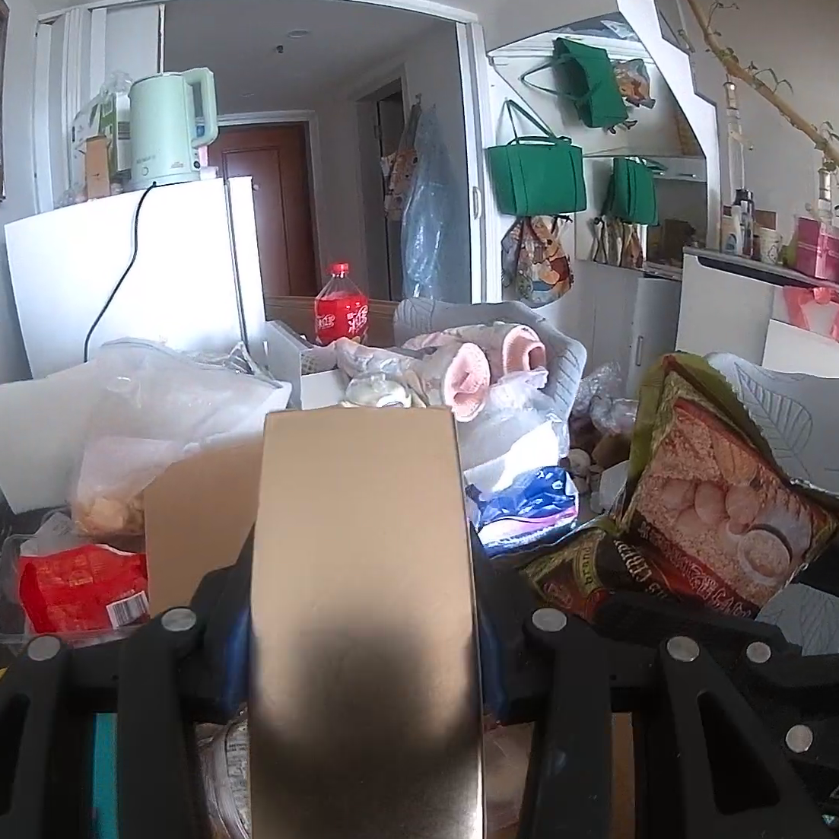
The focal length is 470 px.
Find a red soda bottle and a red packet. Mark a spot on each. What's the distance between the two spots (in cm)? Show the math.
Red soda bottle: pixel (342, 313), depth ≈ 76.3 cm
Red packet: pixel (80, 587), depth ≈ 33.9 cm
Difference across the image ≈ 38.4 cm
Depth difference = 76.3 - 33.9 = 42.4 cm
Distance = √(difference across the image² + depth difference²) = √(38.4² + 42.4²) = 57.2 cm
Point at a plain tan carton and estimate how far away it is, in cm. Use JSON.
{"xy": [361, 579], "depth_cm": 8.5}
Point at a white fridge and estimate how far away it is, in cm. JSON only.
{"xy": [133, 275], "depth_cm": 77.5}
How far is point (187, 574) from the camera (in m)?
0.32
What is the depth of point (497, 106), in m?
1.60
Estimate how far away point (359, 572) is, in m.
0.09
